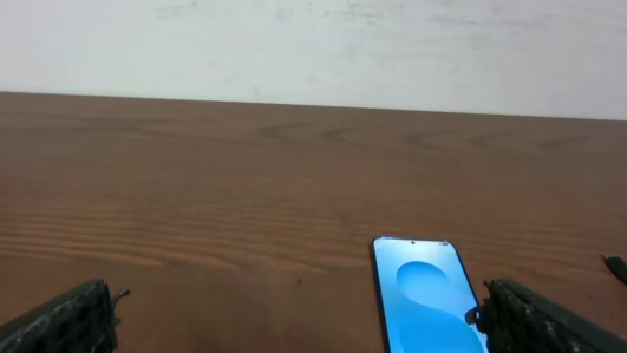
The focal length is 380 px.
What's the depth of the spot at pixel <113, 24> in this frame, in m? Around 0.53 meters
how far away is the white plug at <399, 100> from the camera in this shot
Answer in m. White plug not visible
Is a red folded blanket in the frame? No
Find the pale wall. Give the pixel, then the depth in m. <293, 24>, 0.54 meters
